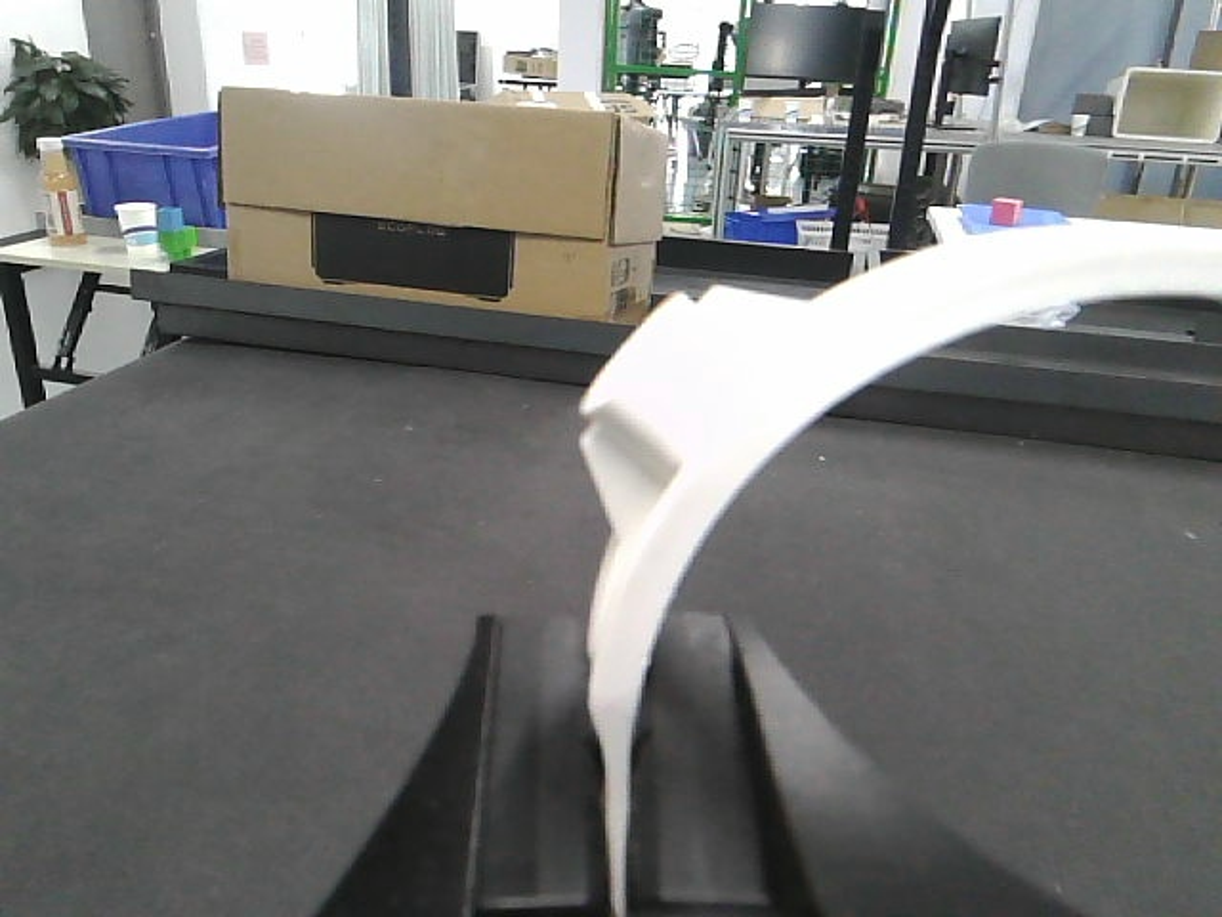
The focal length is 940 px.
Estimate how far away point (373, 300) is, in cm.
104.9
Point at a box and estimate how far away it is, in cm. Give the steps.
Pixel: (510, 209)
Endpoints: (223, 190), (661, 219)
Size in the image = √((661 - 223)² + (219 - 190)²) = 439 px
Real size ≈ 50.0 cm
Depth = focal length × real size / size in the image = 940 × 50.0 / 439 = 107.1 cm
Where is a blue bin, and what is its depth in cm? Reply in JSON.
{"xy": [159, 161], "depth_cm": 165.9}
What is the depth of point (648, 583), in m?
0.089
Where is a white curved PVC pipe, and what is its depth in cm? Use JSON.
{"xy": [728, 373], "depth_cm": 9.4}
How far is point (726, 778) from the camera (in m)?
0.086
